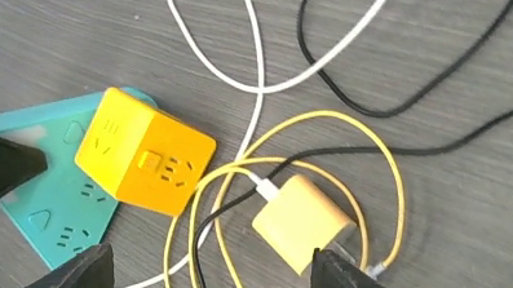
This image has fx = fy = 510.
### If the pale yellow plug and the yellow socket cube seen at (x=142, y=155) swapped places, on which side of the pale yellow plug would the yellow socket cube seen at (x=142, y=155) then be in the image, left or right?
right

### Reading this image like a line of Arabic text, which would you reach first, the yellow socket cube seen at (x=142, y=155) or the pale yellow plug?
the pale yellow plug

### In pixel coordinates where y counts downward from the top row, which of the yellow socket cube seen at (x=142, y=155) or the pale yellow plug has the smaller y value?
the yellow socket cube

